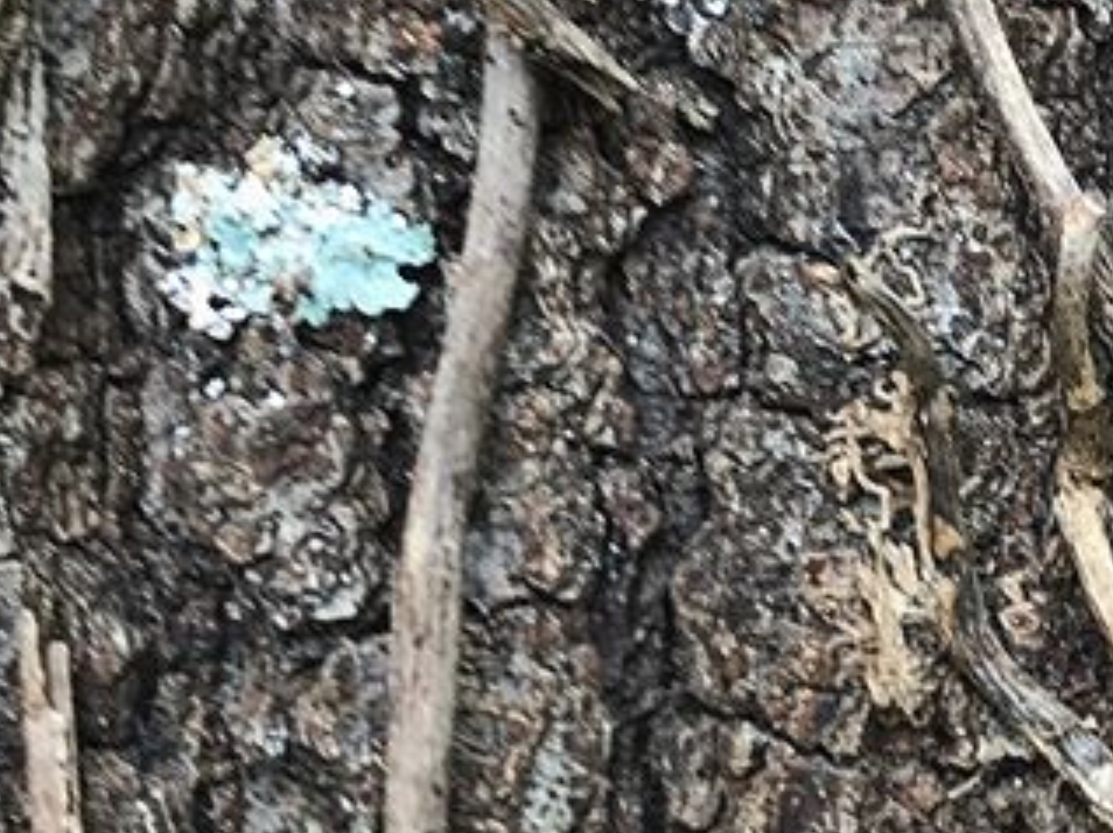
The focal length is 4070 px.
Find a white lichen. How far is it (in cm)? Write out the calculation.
Pixel: (285, 246)
Edges: (169, 232), (428, 260)
Size in the image = √((428 - 169)² + (260 - 232)²) = 261 px
Real size ≈ 1.6 cm
Depth = focal length × real size / size in the image = 4070 × 1.6 / 261 = 25.0 cm
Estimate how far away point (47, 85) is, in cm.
25.0
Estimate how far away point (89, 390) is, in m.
0.251
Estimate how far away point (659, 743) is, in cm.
25.4
